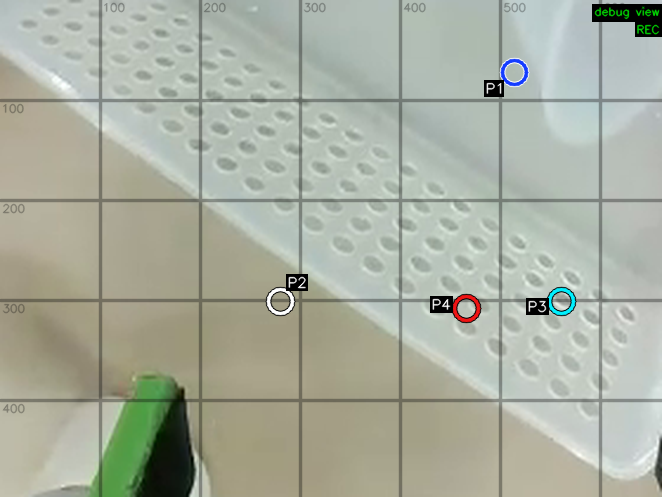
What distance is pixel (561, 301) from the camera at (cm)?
29.1
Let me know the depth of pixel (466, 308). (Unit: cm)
27.6
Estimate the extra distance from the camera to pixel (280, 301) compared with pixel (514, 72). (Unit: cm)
12.2
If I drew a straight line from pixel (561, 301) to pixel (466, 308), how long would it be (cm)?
3.9
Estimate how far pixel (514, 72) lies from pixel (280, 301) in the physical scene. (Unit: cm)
17.1
